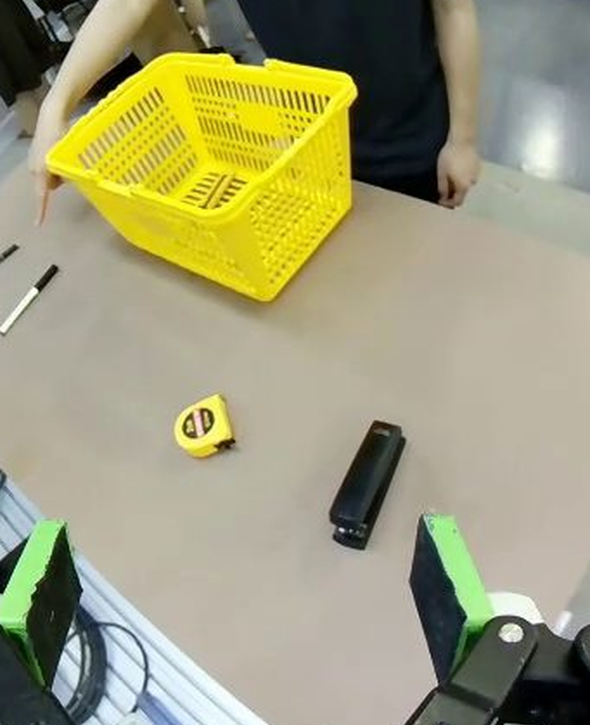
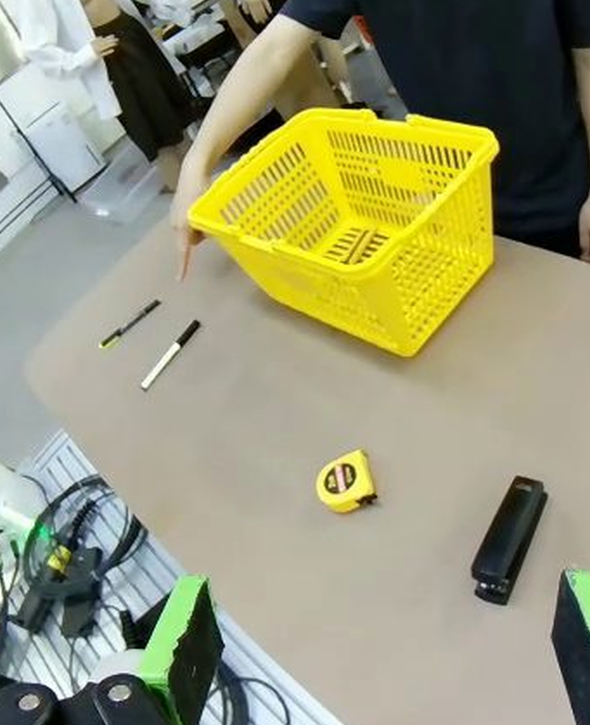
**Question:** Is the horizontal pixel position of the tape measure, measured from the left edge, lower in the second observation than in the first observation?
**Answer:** no

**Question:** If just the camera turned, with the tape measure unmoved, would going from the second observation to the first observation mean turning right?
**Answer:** yes

